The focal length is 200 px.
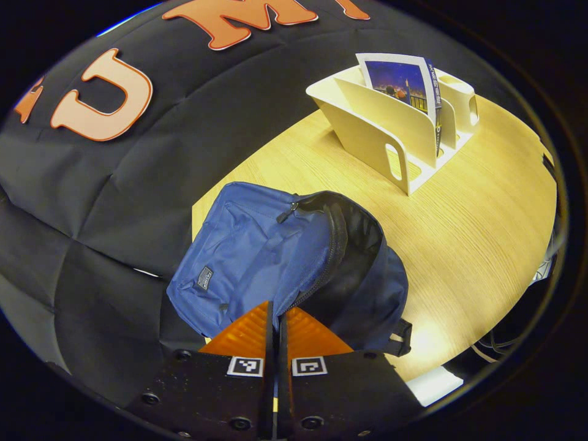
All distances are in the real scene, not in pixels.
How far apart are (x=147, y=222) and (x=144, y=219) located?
0.057ft

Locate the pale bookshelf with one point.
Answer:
(387, 122)

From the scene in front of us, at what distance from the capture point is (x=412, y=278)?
270 millimetres

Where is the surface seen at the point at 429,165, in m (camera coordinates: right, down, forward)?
(0.281, -0.126, 0.316)

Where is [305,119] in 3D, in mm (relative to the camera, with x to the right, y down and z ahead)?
(50, -377, 570)

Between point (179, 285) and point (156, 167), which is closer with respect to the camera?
point (179, 285)

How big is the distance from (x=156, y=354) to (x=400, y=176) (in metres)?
0.886

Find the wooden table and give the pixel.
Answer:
[479,239]

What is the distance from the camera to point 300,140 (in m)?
0.544

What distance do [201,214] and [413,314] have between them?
2.177 feet

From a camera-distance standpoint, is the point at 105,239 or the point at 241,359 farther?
the point at 105,239

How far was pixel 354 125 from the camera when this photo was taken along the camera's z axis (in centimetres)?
29.4

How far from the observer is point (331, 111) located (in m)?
0.315

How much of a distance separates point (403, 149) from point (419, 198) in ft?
0.465

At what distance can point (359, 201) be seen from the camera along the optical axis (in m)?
0.383

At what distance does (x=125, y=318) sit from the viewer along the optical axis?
0.376 meters

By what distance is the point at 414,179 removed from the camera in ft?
1.092

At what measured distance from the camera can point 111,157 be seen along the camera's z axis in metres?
0.367
